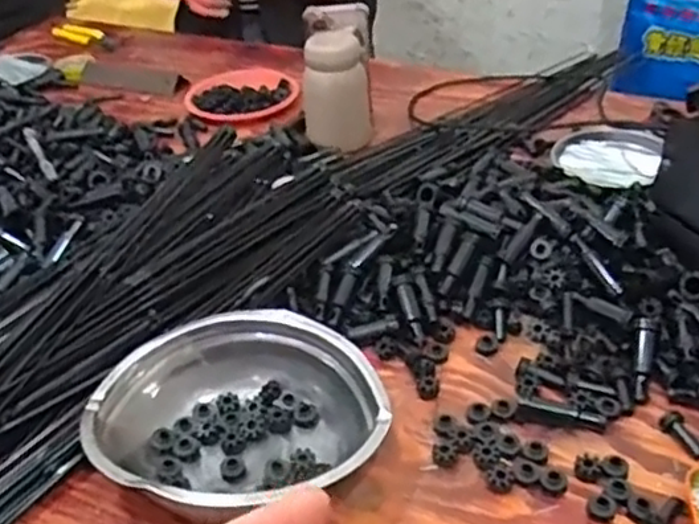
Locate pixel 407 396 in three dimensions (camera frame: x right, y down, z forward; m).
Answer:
(0.048, 0.111, 0.665)

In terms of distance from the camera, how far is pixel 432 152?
99.9 centimetres

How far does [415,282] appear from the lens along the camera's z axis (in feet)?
2.430

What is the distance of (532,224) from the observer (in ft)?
2.545

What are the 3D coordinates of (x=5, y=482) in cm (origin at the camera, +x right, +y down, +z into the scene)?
(-25.4, 16.3, 59.5)

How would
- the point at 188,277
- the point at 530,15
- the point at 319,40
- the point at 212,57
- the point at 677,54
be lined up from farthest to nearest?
the point at 530,15, the point at 677,54, the point at 212,57, the point at 319,40, the point at 188,277

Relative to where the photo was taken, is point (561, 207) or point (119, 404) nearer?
point (119, 404)

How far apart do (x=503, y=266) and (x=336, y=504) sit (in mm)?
285

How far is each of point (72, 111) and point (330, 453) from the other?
0.757 meters

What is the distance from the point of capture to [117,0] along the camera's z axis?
2.451 m

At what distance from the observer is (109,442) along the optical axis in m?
0.622

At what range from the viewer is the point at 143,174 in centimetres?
92.7

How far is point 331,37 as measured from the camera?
100.2 cm

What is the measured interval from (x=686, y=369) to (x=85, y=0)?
2256 mm

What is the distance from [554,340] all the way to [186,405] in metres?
0.317

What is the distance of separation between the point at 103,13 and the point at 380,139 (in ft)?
5.542

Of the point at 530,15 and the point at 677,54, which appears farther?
the point at 530,15

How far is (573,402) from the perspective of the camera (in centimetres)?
63.6

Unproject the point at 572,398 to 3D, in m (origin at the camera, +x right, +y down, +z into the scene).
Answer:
(0.178, 0.109, 0.642)

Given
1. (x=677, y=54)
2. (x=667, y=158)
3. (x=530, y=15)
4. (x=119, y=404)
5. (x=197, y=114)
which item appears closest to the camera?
(x=119, y=404)

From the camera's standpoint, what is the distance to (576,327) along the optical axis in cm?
70.0

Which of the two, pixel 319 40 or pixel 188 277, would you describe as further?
pixel 319 40

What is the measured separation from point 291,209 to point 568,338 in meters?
0.293
